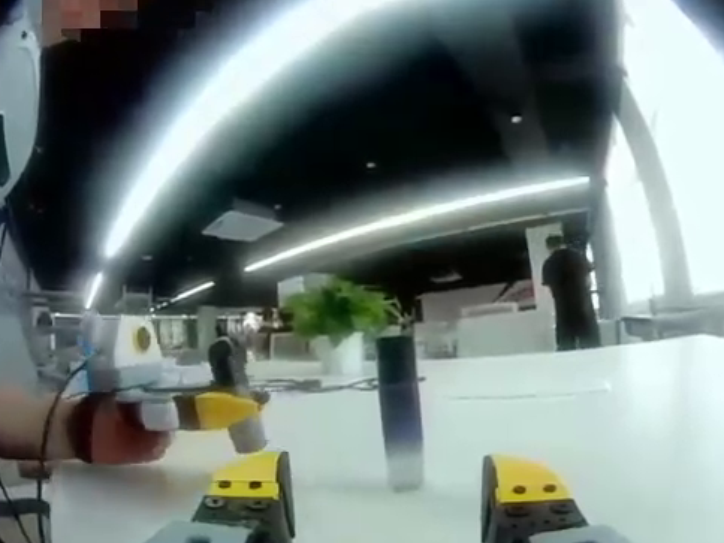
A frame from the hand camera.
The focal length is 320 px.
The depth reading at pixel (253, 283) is 5.20 metres.
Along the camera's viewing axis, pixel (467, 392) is 0.53 metres out.
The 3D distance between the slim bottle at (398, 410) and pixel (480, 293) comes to 4.92 metres.
